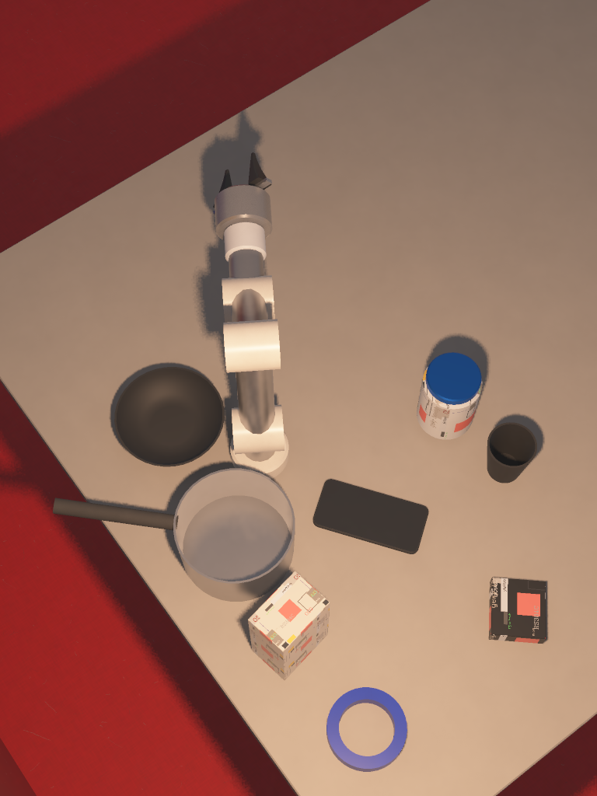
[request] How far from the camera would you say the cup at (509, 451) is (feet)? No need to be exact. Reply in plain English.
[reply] The cup at (509, 451) sits about 6ft away.
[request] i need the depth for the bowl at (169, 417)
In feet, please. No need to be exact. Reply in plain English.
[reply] Estimated at 6ft.
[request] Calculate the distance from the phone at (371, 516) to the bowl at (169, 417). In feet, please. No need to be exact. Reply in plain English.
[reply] Roughly 1ft.
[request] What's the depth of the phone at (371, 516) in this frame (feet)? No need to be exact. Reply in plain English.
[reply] Around 6ft.
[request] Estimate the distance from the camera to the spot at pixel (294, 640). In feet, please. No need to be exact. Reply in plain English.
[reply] Roughly 5ft.
